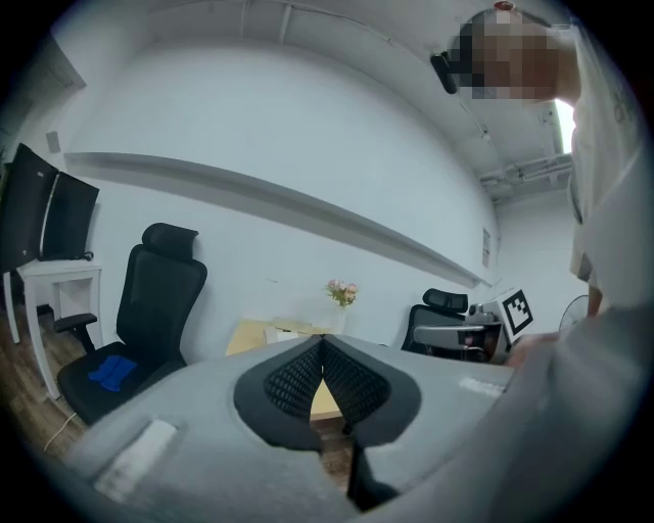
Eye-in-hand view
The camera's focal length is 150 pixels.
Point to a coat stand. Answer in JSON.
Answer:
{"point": null}
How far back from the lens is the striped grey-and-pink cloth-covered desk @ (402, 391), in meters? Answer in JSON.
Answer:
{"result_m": null}
i need the depth for the desk @ (254, 335)
(in meters) Answer in JSON.
Answer:
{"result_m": 0.676}
Which is closer to the camera if you compare the point at (414, 177) and the point at (301, 225)? Answer in JSON.
Answer:
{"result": "point at (301, 225)"}
